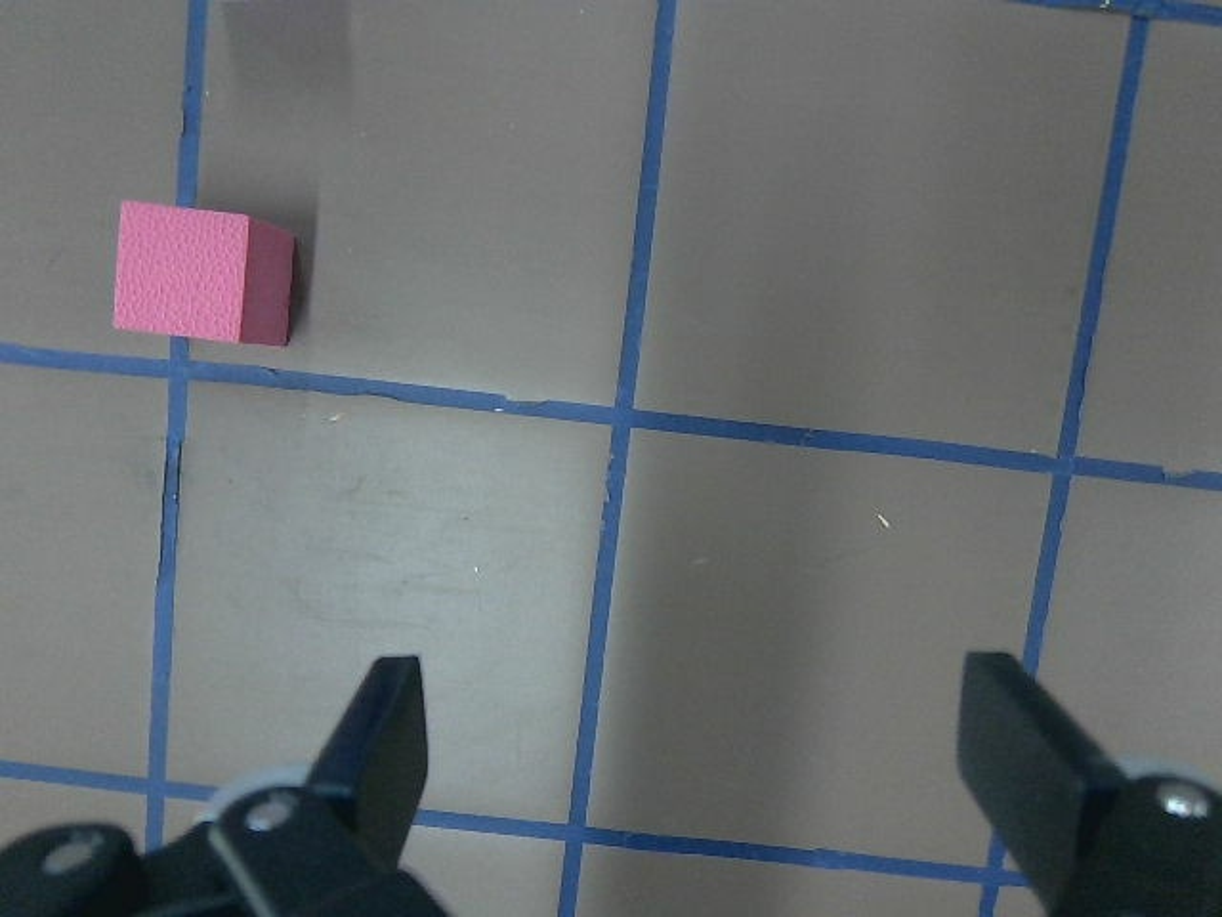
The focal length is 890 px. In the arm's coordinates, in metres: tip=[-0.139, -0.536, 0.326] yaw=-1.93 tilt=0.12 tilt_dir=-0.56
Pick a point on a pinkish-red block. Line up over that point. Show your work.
Pinkish-red block: at (201, 274)
Where the gripper would land: (647, 475)
Offset right in the picture ~ -0.203 m
Offset up in the picture ~ 0.102 m
Picture right, in the arm's axes = (cos(yaw), sin(yaw)) = (cos(-1.93), sin(-1.93)) = (-0.352, -0.936)
Picture up, in the arm's axes = (-sin(yaw), cos(yaw)) = (0.936, -0.352)
Move = offset right * picture right + offset up * picture up = -0.203 * (-0.352, -0.936) + 0.102 * (0.936, -0.352) = (0.167, 0.154) m
Target = tip + move = (-0.139, -0.536) + (0.167, 0.154) = (0.028, -0.382) m
Length of the move = sqrt(0.167**2 + 0.154**2) = 0.227 m
Lined up already (within 0.02 m)? 0.227 >= 0.02, so no
